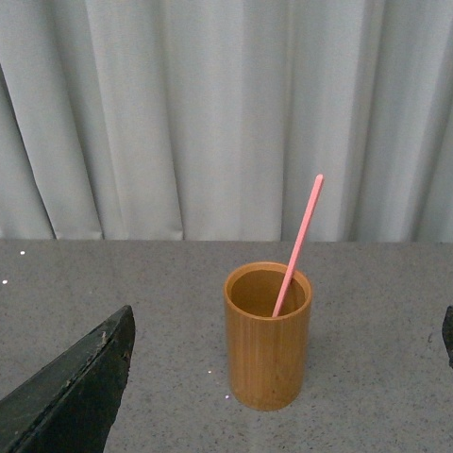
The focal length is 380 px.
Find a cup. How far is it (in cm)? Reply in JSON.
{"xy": [265, 344], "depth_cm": 33.0}
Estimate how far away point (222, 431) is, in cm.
36.1
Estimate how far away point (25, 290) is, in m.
0.544
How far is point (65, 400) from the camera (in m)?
0.069
